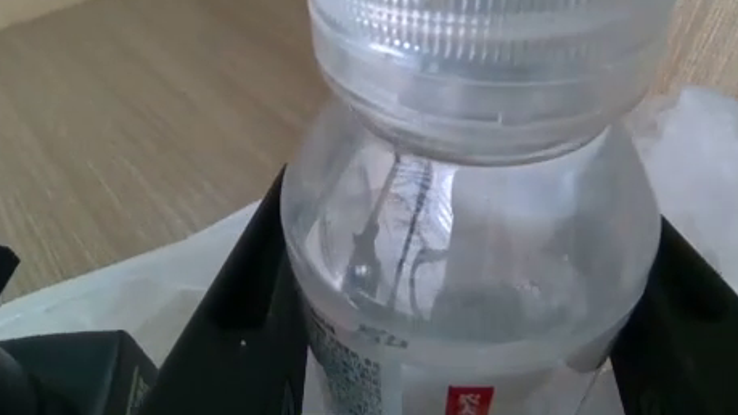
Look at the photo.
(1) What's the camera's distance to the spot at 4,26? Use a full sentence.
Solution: In this image, the depth of the spot at 4,26 is roughly 42.3 cm.
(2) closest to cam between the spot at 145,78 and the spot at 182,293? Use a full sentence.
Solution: Of the spot at 182,293 and the spot at 145,78, the one nearer the lens is the spot at 182,293.
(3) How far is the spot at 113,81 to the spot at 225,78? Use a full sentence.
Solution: The vector from the spot at 113,81 to the spot at 225,78 has a length of 7.7 cm.
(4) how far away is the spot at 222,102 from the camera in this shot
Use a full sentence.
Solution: Measured from the camera, the spot at 222,102 is 34.2 cm away.
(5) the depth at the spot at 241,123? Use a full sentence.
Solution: From the viewpoint of this photo, the spot at 241,123 is 32.6 cm away.
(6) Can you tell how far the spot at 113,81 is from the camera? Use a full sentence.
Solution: The estimated depth of the spot at 113,81 from the camera is 36.2 cm.
